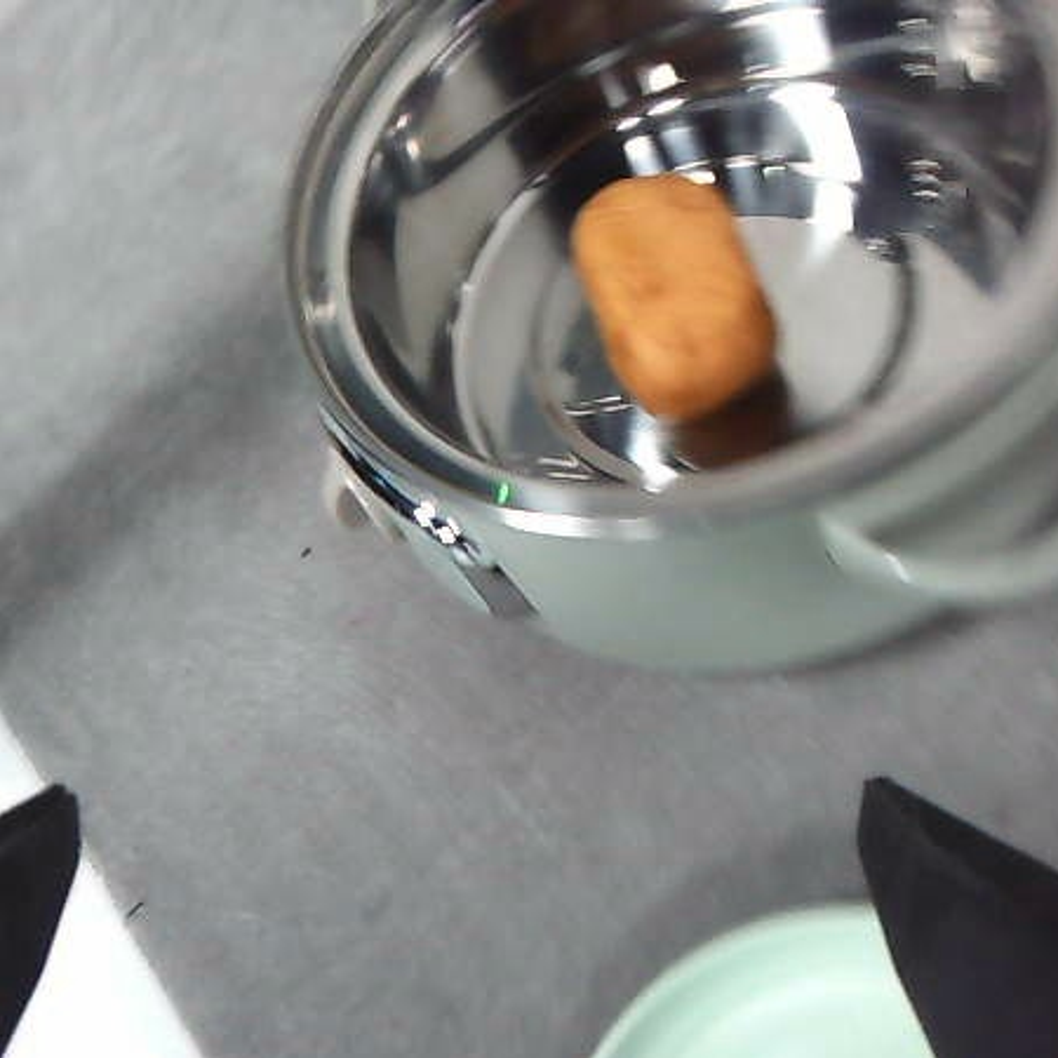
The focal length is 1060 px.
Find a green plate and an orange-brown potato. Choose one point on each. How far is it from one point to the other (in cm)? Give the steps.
Green plate: pixel (781, 1028), depth ≈ 31.5 cm
Orange-brown potato: pixel (675, 295), depth ≈ 31.9 cm
Gap in the image plane ≈ 22.0 cm
Depth gap = 31.9 − 31.5 = 0.4 cm
Straight-line distance = √(gap in the image plane² + depth gap²) = √(22.0² + 0.4²) = 22.0 cm
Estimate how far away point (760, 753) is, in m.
0.36
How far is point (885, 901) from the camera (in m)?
0.11
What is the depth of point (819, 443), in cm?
24.9
